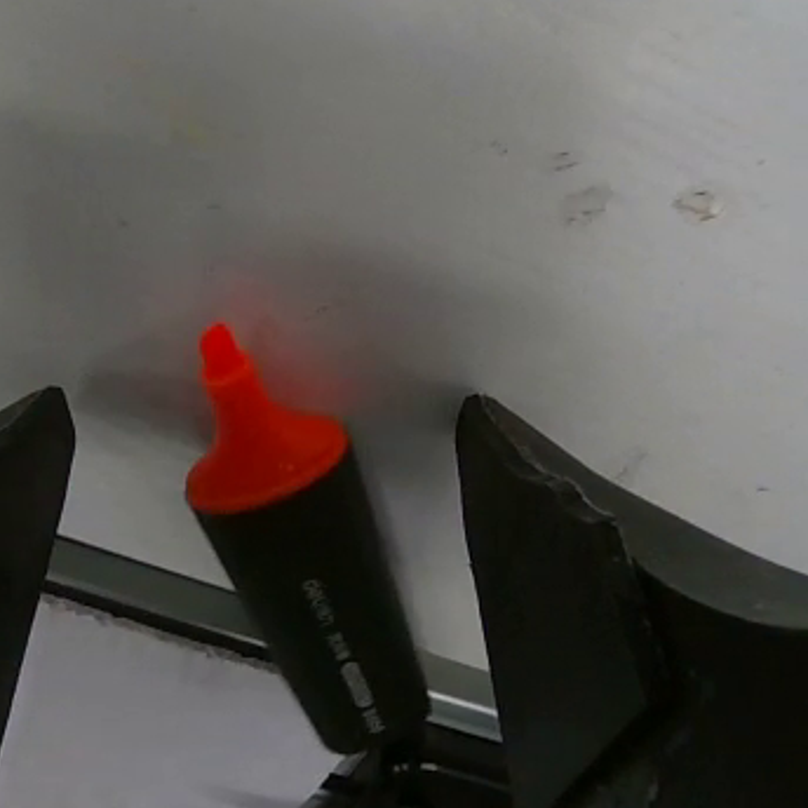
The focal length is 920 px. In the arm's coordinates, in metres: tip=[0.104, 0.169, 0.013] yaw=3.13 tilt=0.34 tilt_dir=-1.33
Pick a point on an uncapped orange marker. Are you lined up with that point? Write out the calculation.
Uncapped orange marker: at (306, 586)
Where the gripper would land: (262, 418)
Offset right in the image: about 0.008 m
Offset up in the image: about -0.022 m
Image right, in the arm's axes = (cos(yaw), sin(yaw)) = (cos(3.13), sin(3.13)) = (-1.000, 0.012)
Image up, in the arm's axes = (-sin(yaw), cos(yaw)) = (-0.012, -1.000)
Move = offset right * image right + offset up * image up = 0.008 * (-1.000, 0.012) + (-0.022) * (-0.012, -1.000) = (-0.008, 0.022) m
Goal = tip + move = (0.104, 0.169) + (-0.008, 0.022) = (0.096, 0.191) m
Distance to move = sqrt((-0.008)^2 + 0.022^2) = 0.023 m
Lined up (within 0.02 m)? 0.023 >= 0.02, so no
